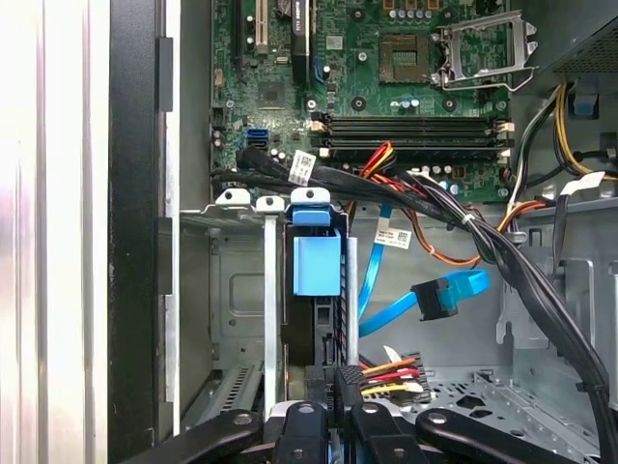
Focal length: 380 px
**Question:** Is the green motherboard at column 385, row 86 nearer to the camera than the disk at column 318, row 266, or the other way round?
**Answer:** The disk is nearer.

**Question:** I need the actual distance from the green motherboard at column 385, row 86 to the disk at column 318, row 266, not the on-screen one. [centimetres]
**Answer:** Approximately 20.8 centimetres.

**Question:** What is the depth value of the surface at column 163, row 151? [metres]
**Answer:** Looks like 0.160 metres.

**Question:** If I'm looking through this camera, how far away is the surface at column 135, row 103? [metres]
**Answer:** Roughly 0.154 metres.

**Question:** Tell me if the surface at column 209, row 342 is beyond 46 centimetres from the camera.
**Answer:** No.

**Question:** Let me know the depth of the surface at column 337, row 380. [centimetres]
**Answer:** It's about 15.0 centimetres away.

